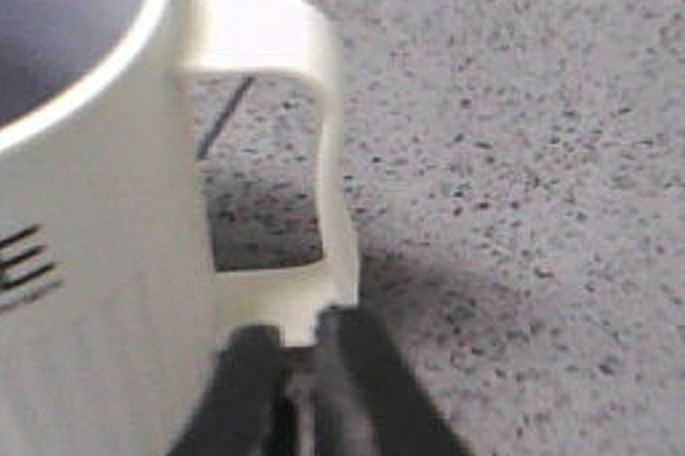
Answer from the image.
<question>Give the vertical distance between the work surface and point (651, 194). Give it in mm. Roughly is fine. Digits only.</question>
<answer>0</answer>
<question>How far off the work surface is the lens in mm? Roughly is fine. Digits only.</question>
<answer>213</answer>
